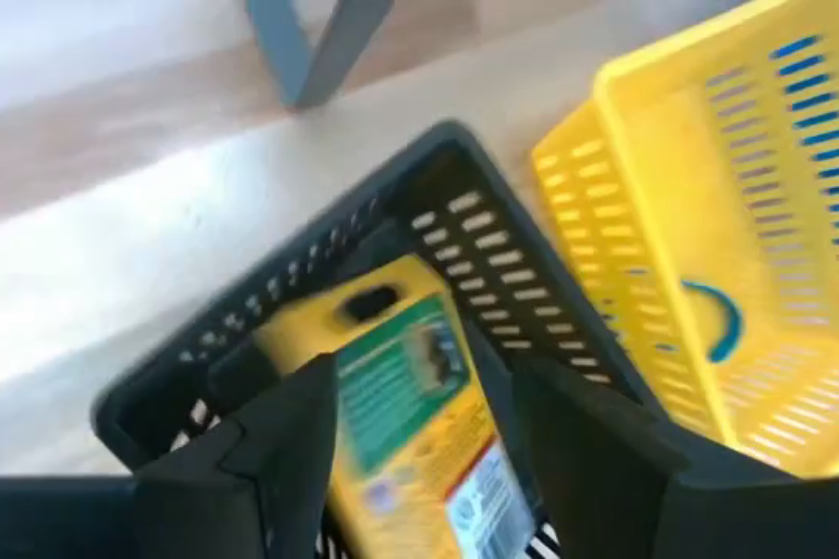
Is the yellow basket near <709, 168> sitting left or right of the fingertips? Right
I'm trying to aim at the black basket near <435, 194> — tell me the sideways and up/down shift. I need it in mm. Right 4 millimetres; up 30 millimetres
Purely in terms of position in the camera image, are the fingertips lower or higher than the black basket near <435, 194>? Lower
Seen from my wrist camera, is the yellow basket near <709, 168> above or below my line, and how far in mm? Up 28 millimetres
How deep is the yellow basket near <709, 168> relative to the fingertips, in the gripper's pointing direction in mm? Approximately 127 millimetres
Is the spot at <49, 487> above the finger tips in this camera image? No
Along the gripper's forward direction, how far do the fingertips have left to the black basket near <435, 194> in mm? Approximately 50 millimetres
